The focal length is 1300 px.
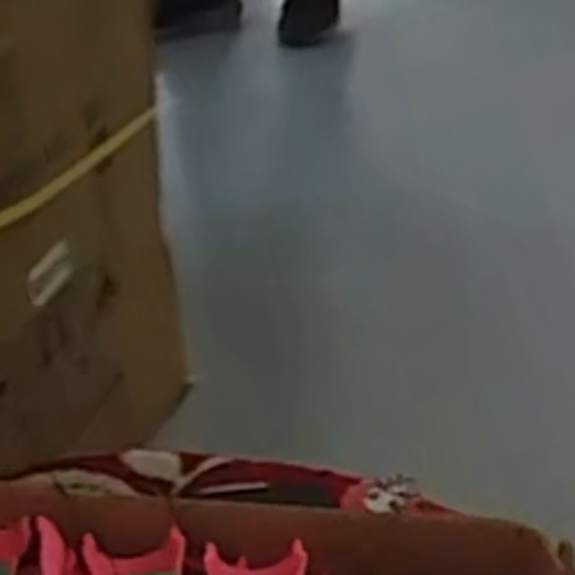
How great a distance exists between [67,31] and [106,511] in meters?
0.478

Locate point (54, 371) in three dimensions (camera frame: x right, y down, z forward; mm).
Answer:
(-212, 76, 1185)

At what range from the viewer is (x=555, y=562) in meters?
0.661

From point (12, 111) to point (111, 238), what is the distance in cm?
19.1

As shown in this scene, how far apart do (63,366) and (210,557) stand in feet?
1.743

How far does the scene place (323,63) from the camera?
2.854 meters

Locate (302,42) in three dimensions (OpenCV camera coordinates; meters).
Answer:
(0.034, -0.544, 2.920)

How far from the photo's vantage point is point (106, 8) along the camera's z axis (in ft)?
3.727

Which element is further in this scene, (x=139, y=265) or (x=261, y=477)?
(x=139, y=265)

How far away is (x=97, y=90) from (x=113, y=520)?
0.516 metres

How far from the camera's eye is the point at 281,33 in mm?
2907

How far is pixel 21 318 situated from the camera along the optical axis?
1.112m

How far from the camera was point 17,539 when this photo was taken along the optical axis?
2.376ft

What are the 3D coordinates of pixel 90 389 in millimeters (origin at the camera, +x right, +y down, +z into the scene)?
(-190, 99, 1258)

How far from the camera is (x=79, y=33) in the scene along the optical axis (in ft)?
3.575

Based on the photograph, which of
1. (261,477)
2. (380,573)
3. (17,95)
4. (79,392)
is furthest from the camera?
(79,392)

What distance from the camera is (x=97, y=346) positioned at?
4.108 feet

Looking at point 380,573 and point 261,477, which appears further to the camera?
point 261,477

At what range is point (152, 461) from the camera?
2.861ft

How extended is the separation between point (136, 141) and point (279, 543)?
59.9cm

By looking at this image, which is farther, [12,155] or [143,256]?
[143,256]

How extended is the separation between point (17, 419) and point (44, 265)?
0.148 metres

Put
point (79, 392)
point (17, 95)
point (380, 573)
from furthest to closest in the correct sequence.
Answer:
point (79, 392), point (17, 95), point (380, 573)
